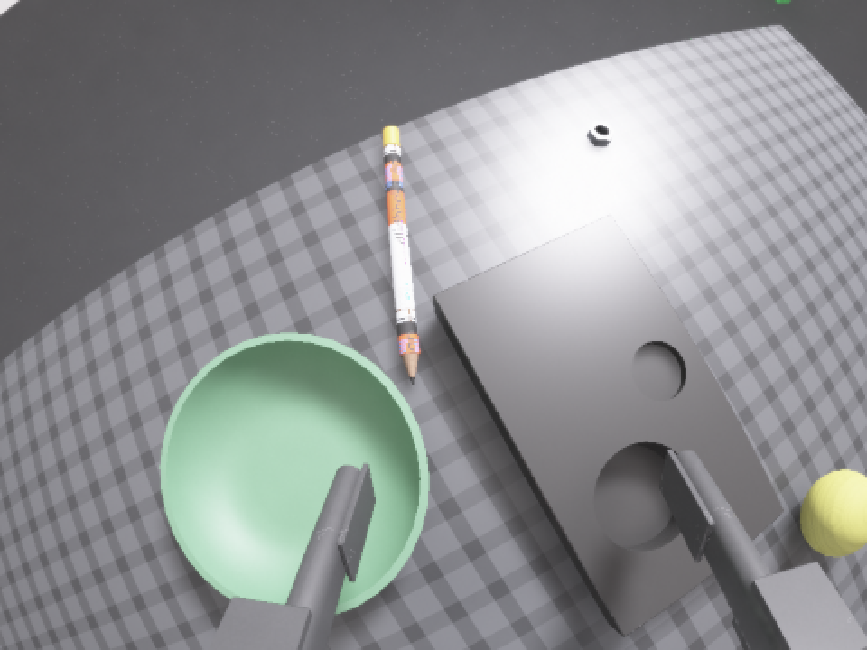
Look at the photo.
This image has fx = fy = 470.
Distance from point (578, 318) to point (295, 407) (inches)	4.7
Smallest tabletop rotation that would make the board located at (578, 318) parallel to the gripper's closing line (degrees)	63
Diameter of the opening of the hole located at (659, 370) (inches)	1.0
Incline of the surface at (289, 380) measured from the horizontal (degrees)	39
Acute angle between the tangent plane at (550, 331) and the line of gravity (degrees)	90
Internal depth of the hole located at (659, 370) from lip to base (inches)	0.2
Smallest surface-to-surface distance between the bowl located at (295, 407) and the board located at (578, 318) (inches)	1.1
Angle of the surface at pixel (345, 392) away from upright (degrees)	51
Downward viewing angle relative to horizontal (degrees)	72
